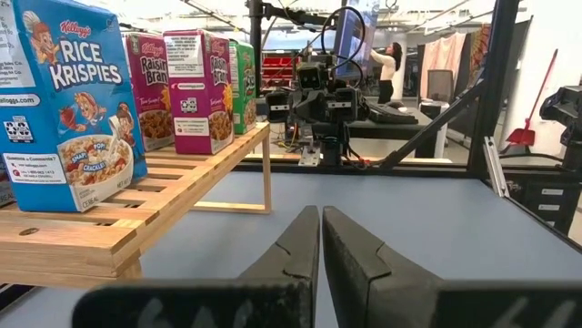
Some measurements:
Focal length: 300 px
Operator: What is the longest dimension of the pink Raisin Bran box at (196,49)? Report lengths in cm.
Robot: ~11.7 centimeters
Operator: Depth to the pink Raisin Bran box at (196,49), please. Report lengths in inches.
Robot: ~10.8 inches
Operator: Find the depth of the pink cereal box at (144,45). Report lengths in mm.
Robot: ~304 millimeters
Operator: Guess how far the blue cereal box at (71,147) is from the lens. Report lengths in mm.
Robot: ~169 millimeters
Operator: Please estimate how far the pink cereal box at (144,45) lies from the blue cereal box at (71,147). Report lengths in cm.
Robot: ~17.9 centimeters
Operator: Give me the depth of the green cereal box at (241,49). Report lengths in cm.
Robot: ~38.7 centimeters
